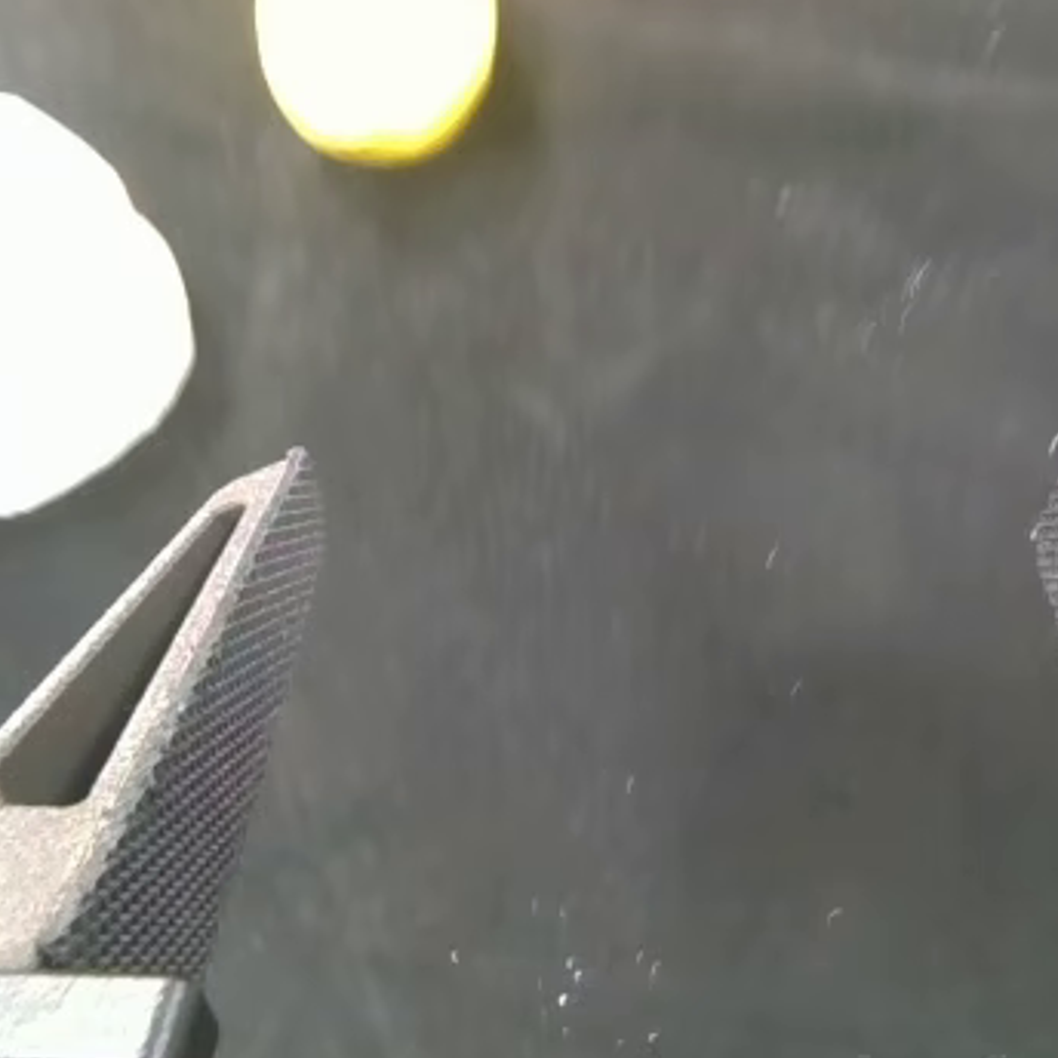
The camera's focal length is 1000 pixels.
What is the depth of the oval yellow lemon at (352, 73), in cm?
27.7
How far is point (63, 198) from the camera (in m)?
0.256
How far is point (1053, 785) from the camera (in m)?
0.236
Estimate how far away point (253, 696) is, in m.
0.104
